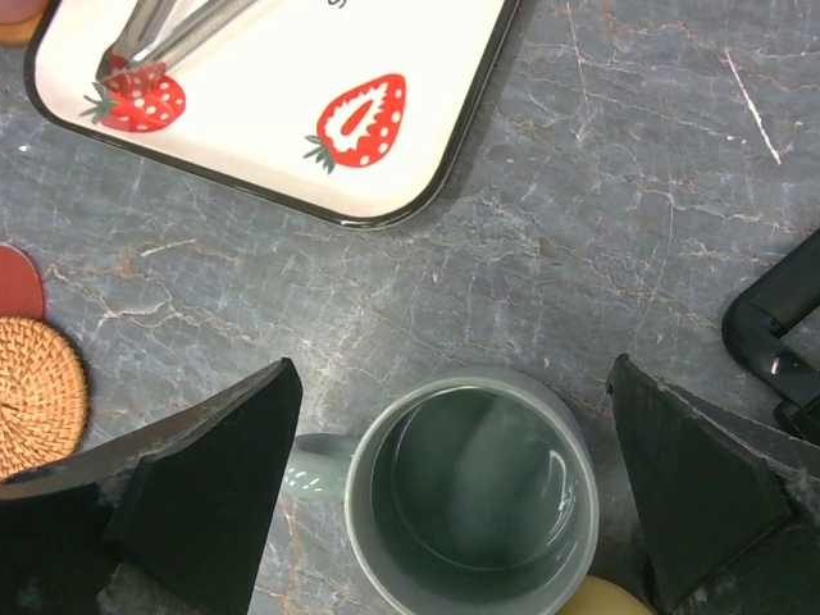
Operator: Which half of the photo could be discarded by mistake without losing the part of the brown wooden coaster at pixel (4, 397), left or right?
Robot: Right
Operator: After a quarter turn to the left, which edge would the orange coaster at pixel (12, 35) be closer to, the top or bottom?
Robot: Bottom
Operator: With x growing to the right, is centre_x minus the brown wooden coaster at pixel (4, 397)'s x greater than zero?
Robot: Yes
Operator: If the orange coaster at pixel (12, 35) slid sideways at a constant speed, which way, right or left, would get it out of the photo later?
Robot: Right
